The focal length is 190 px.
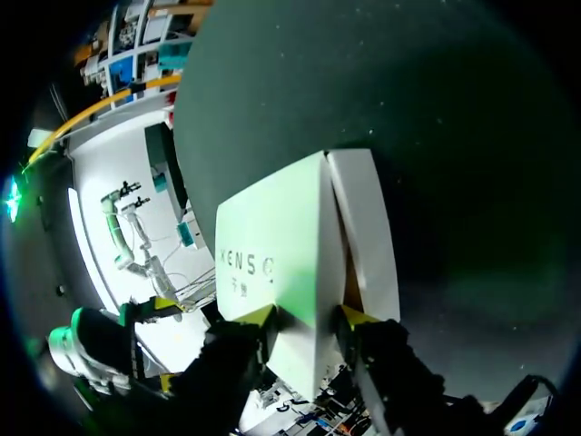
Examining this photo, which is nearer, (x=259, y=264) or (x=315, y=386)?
(x=315, y=386)

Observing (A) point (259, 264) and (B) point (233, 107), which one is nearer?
(A) point (259, 264)

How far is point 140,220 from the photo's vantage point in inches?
83.04

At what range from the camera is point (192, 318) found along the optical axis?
101.61 inches

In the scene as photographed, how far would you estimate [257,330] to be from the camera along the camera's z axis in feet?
0.247

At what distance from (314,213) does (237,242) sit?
10.5cm

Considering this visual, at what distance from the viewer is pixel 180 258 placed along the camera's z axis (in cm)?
249.3

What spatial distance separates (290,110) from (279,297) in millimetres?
145

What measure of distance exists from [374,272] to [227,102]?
10.32 inches

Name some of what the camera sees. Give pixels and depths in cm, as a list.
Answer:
- box (280, 254): 11.4 cm

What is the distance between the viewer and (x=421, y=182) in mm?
90

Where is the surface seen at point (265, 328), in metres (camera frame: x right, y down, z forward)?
(-0.019, 0.048, 0.086)

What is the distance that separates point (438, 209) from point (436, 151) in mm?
33

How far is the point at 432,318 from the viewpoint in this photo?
0.113m

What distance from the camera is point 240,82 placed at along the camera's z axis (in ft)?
0.529

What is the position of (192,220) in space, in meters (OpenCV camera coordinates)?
(-1.608, -0.182, 2.431)

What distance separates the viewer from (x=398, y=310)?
126 millimetres

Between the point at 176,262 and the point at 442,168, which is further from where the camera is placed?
the point at 176,262
